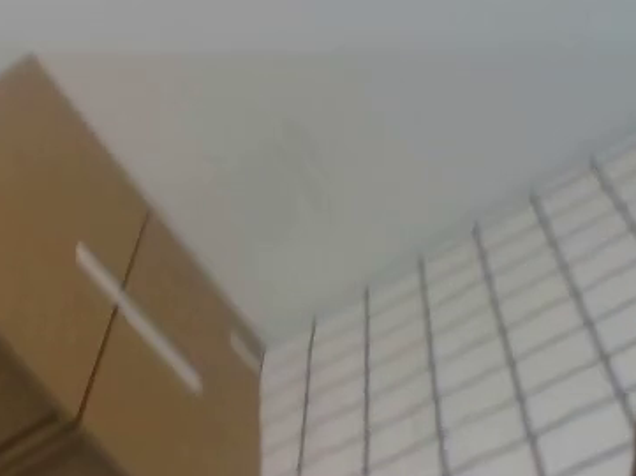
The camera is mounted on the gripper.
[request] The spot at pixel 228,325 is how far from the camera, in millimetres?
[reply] It's roughly 751 mm from the lens.
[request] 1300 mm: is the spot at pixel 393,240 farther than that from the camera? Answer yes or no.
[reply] no
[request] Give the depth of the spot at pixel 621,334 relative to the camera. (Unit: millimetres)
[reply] 539 mm, roughly.
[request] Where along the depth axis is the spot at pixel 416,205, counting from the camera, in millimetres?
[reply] About 751 mm from the camera.
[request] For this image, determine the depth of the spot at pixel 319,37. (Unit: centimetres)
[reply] It's about 70 cm away.
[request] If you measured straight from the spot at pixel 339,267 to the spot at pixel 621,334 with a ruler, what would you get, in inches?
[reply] That's roughly 11 in.
